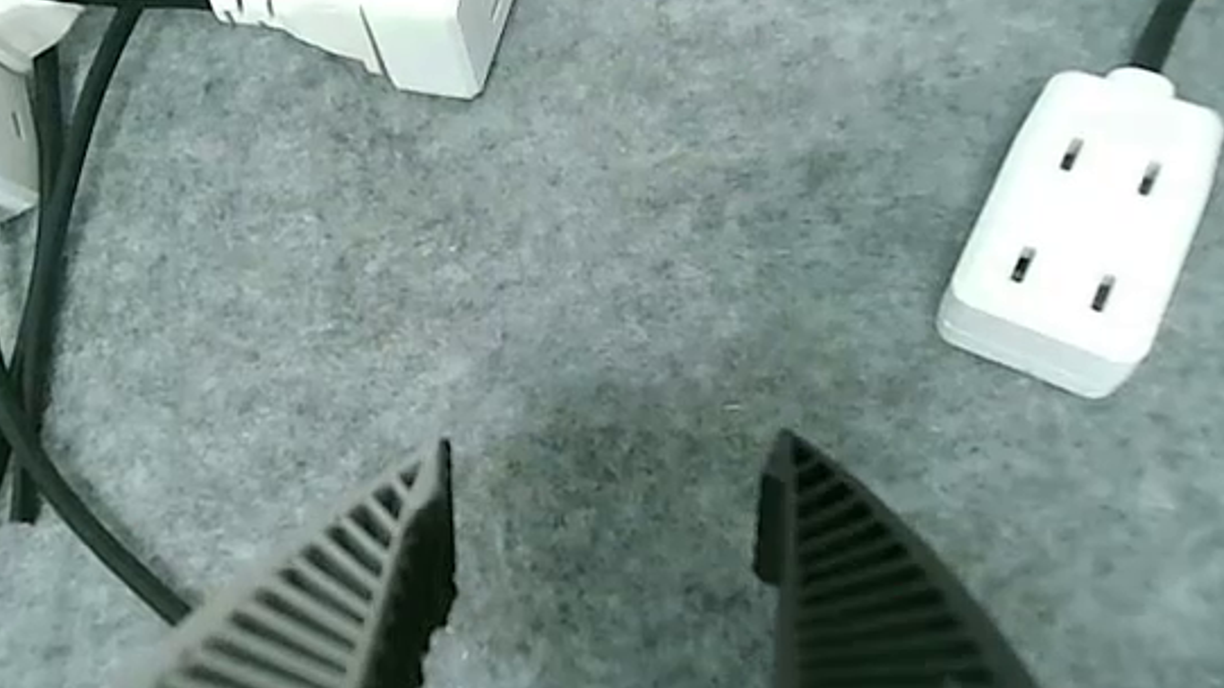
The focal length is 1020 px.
Find the depth of the white two-outlet socket block at column 1084, row 229.
A: 29.4 centimetres
B: 16.1 centimetres
C: 8.8 centimetres
B
What would a ruler say the white two-outlet socket block at column 1084, row 229 is, lengthwise?
A: 5.6 centimetres
B: 2.7 centimetres
C: 1.9 centimetres
D: 3.9 centimetres
A
